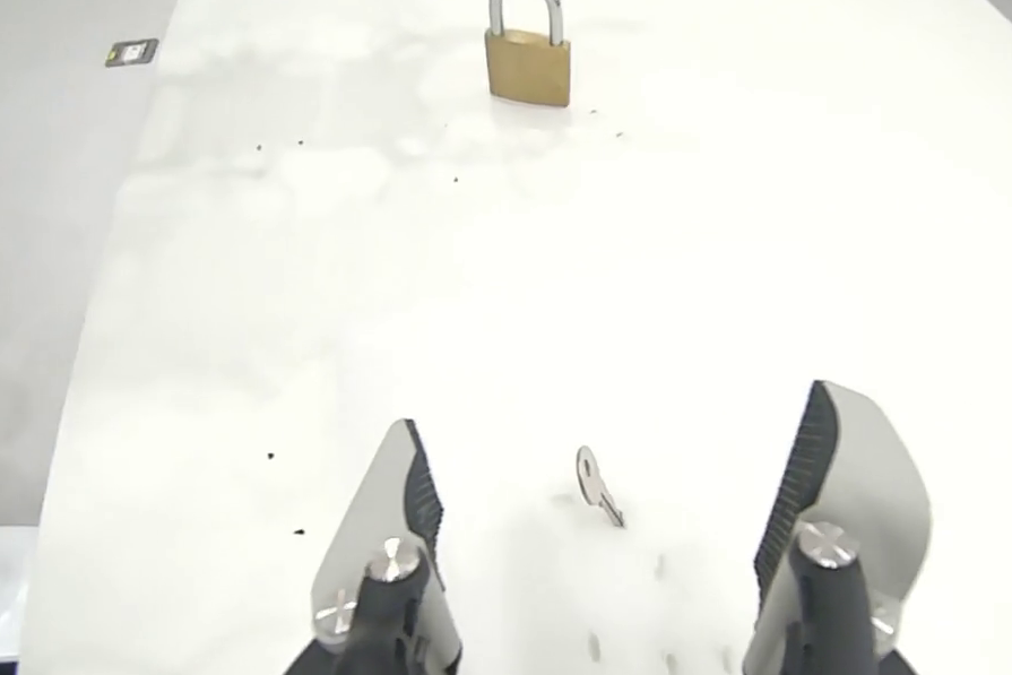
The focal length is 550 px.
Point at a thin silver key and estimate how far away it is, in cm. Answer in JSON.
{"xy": [590, 478], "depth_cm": 19.5}
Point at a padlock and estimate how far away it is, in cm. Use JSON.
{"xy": [530, 68], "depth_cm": 29.8}
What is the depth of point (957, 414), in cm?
21.4
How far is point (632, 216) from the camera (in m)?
0.267
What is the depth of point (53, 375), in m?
0.990
